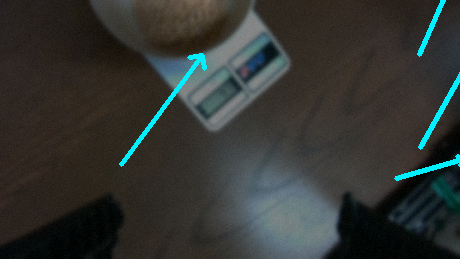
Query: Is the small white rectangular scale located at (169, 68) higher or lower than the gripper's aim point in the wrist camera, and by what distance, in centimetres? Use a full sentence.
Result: To line the gripper up with the small white rectangular scale located at (169, 68) in its own frame, it must move 0.9 cm up.
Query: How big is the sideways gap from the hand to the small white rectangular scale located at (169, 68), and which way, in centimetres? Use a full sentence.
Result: With respect to the gripper tips, the lateral displacement of the small white rectangular scale located at (169, 68) is 8.2 cm left.
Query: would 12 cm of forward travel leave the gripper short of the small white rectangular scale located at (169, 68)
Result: Yep.
